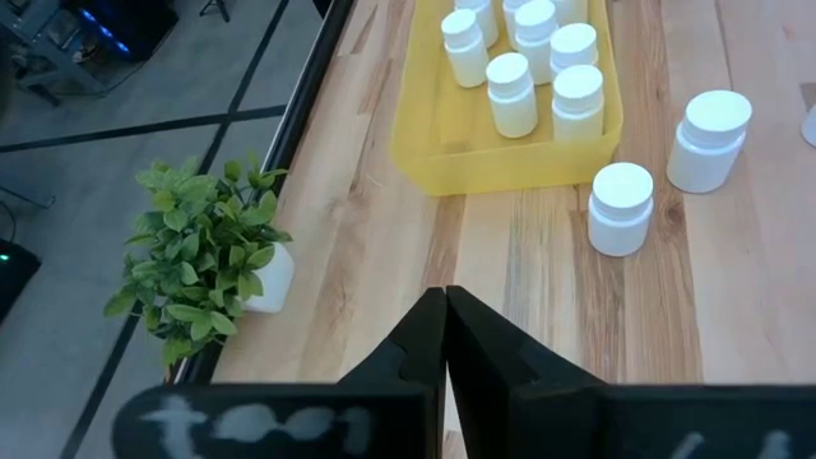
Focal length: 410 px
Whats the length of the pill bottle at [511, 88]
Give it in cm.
7.6 cm.
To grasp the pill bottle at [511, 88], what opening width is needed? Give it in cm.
3.8 cm.
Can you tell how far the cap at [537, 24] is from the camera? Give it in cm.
36.0 cm.
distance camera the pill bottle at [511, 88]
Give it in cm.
34.5 cm.
